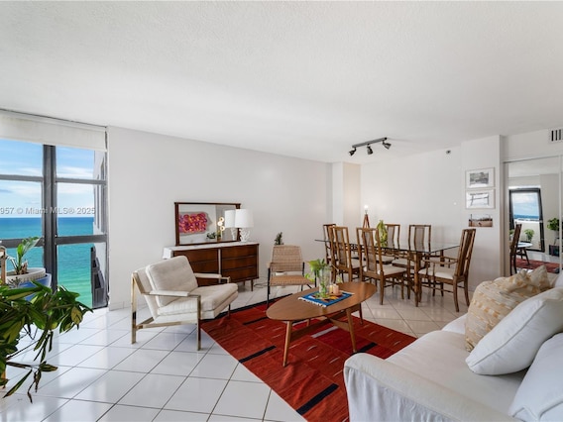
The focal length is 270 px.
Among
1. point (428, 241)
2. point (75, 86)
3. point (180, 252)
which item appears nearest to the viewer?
point (75, 86)

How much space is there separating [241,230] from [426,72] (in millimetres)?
3543

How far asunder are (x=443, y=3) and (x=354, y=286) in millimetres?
2583

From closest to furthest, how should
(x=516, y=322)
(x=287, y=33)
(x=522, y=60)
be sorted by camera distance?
(x=516, y=322) → (x=287, y=33) → (x=522, y=60)

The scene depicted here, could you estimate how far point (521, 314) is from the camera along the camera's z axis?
3.88ft

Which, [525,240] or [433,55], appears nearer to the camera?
[433,55]

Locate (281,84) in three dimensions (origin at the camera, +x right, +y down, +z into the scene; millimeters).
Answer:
(-1, -1169, 2476)

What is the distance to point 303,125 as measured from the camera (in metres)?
3.65

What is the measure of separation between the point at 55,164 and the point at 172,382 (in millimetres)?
3201

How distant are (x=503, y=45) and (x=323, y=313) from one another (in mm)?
2459

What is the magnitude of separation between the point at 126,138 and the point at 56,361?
2.73 m

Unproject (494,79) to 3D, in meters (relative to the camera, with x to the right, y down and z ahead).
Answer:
(1.91, -1.18, 2.37)

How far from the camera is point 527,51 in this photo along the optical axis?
1.95 meters

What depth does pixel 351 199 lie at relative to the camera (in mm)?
6228

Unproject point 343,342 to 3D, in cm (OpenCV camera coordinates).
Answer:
(63, 132, 270)

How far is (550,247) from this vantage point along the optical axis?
401 centimetres

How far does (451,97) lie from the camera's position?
9.01 ft

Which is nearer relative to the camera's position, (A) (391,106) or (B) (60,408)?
(B) (60,408)

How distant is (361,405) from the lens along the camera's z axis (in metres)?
1.20

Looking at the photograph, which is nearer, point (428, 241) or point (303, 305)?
point (303, 305)

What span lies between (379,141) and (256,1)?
3276mm

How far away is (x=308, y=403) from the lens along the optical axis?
183 centimetres

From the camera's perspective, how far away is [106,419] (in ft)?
5.75
